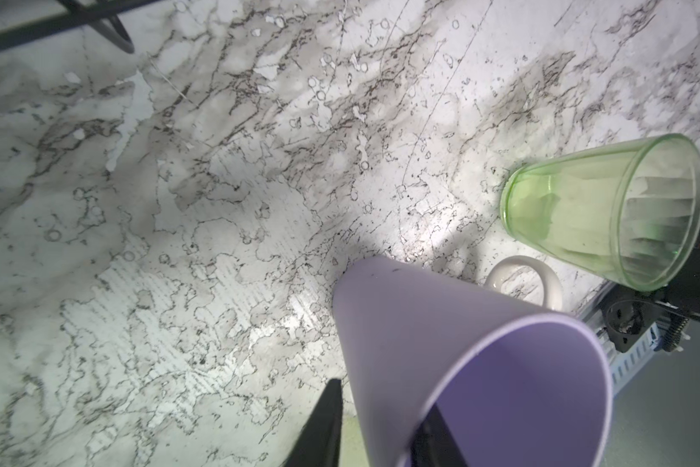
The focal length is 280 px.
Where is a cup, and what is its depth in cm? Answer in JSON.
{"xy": [607, 206], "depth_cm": 15.0}
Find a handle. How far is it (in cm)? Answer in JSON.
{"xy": [502, 270], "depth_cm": 20.8}
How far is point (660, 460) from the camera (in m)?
0.402
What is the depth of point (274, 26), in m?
0.155
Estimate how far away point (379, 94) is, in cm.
18.1
